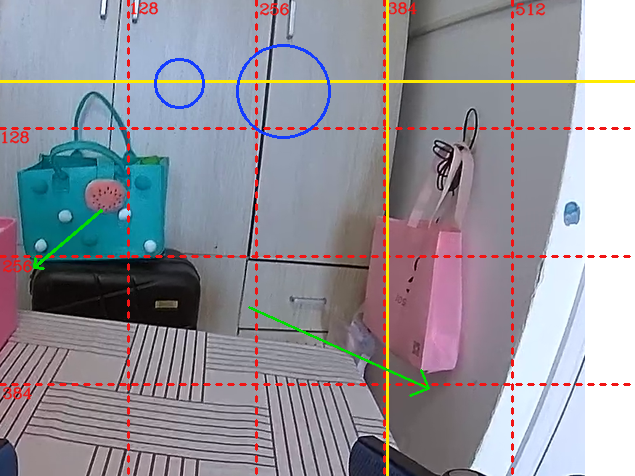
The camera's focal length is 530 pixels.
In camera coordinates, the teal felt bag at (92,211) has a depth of 1043 mm.
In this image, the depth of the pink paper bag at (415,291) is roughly 1046 mm.
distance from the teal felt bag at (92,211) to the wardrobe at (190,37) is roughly 470 mm
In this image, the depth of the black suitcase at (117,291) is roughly 1049 mm.
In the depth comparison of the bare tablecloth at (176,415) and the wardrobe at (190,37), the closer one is the bare tablecloth.
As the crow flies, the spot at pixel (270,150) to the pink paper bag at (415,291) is 496 mm.
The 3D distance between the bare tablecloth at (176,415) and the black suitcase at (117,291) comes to 706 mm.
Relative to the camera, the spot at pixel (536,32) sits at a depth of 826 mm.
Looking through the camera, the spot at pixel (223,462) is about 349 mm away.
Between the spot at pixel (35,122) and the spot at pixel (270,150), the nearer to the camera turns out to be the spot at pixel (35,122).
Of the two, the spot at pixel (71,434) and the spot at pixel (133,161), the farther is the spot at pixel (133,161).
